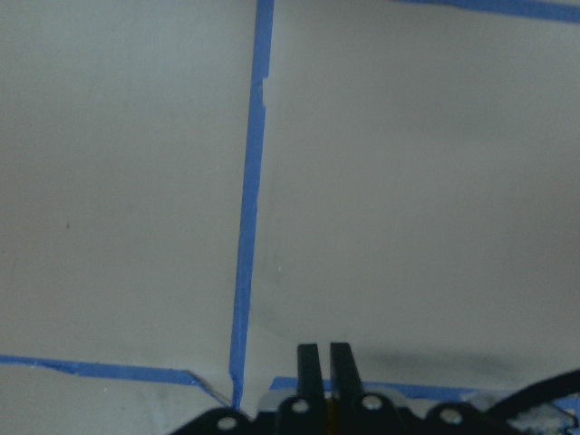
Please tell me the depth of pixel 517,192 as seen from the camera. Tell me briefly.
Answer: Looks like 26.0 centimetres.
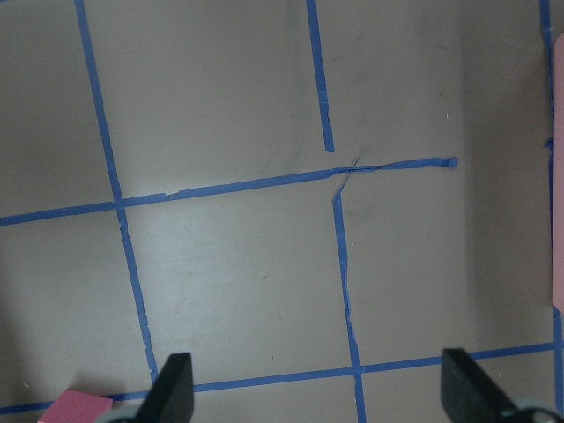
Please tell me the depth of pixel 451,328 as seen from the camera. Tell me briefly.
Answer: Looks like 47.6 centimetres.
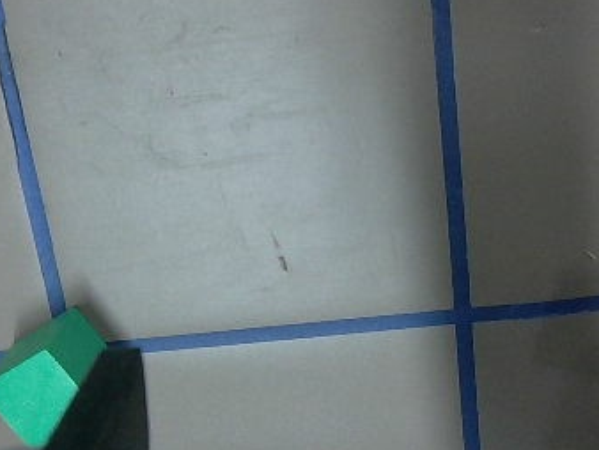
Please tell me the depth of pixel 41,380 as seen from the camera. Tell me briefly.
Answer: Looks like 46.3 centimetres.
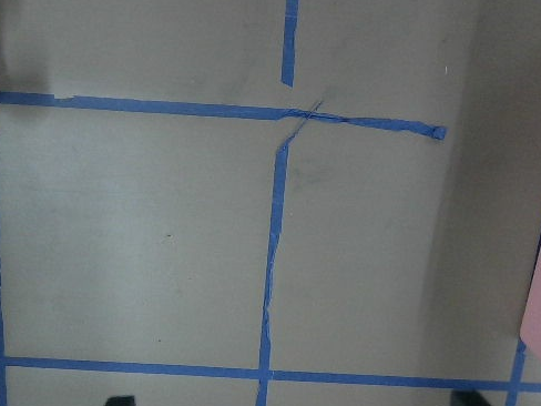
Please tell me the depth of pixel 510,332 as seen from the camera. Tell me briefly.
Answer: Looks like 47.6 centimetres.
